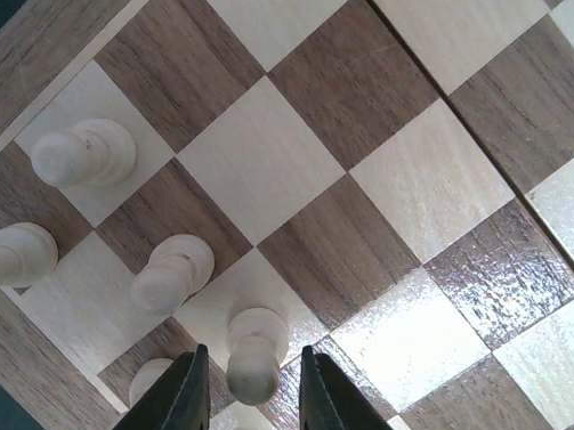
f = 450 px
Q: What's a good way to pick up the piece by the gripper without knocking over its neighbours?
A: Grip it gently and lift straight up.
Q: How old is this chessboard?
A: The photo can't tell me how old the board is.
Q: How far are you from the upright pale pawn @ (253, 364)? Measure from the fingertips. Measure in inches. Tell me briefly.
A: 0.2 in.
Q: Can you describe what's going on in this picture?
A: A camera looks down at a wooden chessboard with brown and cream squares, and several pale wooden pieces stand near one corner. Two dark gripper fingers reach in from the bottom edge, next to one of the pieces. Light reflects brightly off the squares toward the lower right.
